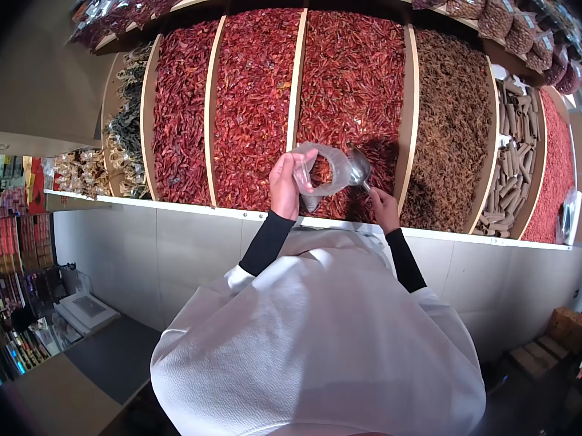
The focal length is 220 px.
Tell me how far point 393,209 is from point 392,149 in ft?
0.711

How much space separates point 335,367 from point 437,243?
5.393 feet

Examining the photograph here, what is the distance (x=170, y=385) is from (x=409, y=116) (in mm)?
709

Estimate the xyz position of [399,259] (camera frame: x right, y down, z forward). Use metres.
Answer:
(0.247, 0.096, 0.463)

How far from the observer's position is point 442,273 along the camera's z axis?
146.1 cm

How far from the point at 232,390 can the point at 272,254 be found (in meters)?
0.277

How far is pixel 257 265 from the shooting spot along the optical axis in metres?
0.416

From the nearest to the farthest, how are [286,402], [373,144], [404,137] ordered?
1. [286,402]
2. [404,137]
3. [373,144]

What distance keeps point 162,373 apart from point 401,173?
673 mm

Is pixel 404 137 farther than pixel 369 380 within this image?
Yes

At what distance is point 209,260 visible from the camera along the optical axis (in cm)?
165.0

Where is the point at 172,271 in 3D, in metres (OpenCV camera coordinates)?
(-1.051, 0.467, 1.745)

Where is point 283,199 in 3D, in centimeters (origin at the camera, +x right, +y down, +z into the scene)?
(-1.4, -3.2, 38.6)

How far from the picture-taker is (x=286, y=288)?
325mm

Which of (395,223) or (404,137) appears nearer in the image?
(395,223)

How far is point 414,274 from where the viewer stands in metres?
0.438

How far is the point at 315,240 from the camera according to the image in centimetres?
57.3

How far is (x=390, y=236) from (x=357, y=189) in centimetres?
18.8

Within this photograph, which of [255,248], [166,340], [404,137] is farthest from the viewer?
[404,137]

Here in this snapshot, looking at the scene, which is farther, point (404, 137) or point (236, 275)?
point (404, 137)

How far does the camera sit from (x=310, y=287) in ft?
1.055

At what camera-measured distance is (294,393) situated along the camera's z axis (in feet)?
0.518

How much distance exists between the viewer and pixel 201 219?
1636mm
